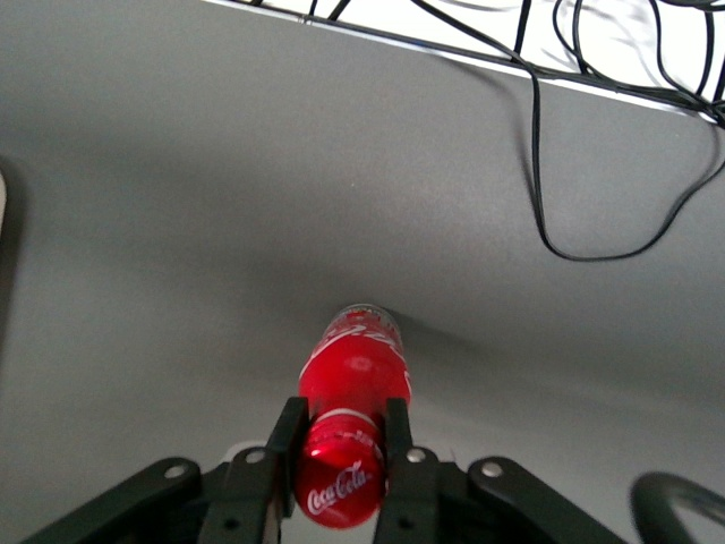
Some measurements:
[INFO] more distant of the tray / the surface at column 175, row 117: No tray visible.
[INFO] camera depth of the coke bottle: 6.4 inches.
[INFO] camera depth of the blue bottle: Not in view.
